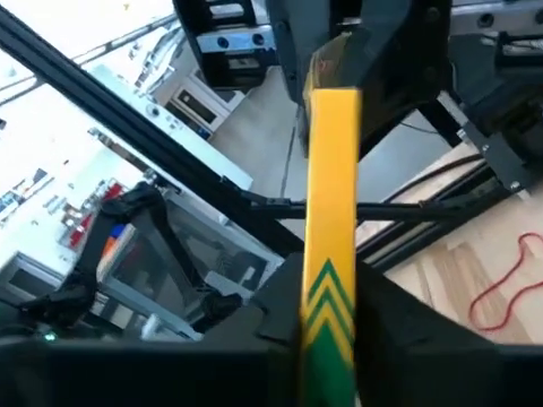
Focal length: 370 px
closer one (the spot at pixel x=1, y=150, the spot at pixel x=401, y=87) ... the spot at pixel x=401, y=87
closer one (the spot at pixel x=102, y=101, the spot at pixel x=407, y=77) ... the spot at pixel x=407, y=77
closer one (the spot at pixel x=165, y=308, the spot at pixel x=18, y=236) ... the spot at pixel x=165, y=308
